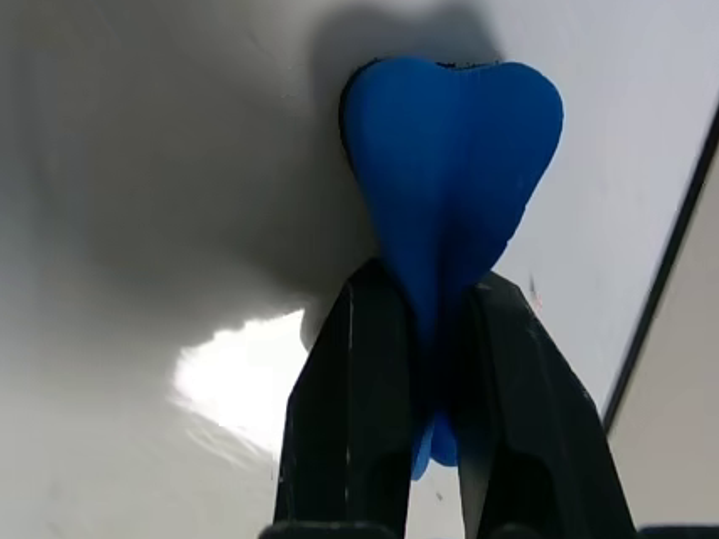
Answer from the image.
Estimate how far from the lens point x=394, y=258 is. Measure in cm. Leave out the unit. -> 10.8
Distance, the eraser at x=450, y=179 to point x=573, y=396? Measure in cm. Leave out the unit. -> 3.8
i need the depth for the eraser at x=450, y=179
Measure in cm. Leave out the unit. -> 10.5
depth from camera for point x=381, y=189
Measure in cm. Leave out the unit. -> 10.6
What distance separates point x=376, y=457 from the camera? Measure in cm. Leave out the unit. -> 7.9
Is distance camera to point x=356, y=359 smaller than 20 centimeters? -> yes
